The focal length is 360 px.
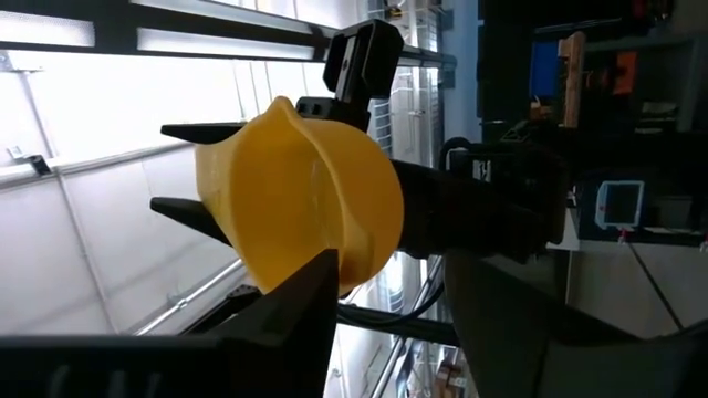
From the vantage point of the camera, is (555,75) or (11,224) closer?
(11,224)

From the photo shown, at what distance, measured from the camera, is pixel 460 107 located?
4820 millimetres

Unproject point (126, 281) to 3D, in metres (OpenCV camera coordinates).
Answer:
(-1.298, 0.456, 2.013)

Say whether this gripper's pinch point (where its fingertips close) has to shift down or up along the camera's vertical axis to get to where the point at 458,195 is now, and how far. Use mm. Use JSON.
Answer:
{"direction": "up", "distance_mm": 22}

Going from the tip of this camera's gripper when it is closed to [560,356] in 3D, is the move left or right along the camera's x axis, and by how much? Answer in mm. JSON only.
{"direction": "right", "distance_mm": 21}

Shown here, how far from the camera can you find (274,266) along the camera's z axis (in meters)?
0.14

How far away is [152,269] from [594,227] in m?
2.85

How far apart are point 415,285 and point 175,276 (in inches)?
140.96

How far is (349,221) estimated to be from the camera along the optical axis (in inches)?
4.20

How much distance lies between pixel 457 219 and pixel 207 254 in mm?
2578

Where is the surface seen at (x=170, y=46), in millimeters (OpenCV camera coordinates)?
(-643, -538, 1237)

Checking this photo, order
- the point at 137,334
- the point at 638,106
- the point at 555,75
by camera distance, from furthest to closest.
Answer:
the point at 638,106
the point at 555,75
the point at 137,334

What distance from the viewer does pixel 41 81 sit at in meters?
1.63

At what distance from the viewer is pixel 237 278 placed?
2783 mm

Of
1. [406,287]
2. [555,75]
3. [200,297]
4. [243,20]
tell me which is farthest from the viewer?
[406,287]

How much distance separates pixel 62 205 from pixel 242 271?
1.34 metres

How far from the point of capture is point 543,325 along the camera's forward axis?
6.1cm

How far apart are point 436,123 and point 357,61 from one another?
5.13 meters

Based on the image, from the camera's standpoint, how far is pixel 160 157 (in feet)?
7.09

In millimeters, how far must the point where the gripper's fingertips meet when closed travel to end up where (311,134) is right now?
47

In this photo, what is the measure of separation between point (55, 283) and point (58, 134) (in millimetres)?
722

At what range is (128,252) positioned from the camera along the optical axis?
2020mm

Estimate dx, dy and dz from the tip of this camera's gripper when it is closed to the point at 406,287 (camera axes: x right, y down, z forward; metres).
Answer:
(0.709, 1.198, 4.902)

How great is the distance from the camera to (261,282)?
5.58 inches

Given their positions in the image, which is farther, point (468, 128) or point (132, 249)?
point (468, 128)

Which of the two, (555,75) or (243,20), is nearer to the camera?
(243,20)

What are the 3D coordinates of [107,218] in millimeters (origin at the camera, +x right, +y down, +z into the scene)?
(-1333, 92, 1910)
